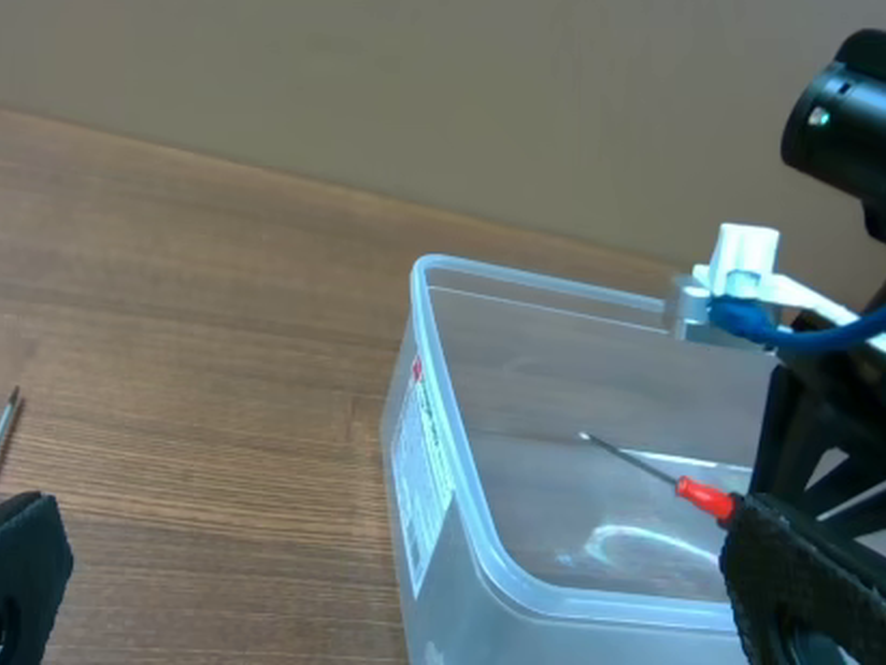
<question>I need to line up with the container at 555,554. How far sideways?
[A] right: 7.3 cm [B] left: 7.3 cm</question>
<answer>A</answer>
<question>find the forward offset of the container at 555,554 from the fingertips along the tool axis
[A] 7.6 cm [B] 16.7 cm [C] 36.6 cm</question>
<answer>B</answer>
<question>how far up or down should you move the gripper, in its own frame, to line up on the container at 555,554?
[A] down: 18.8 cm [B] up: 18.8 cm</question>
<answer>A</answer>
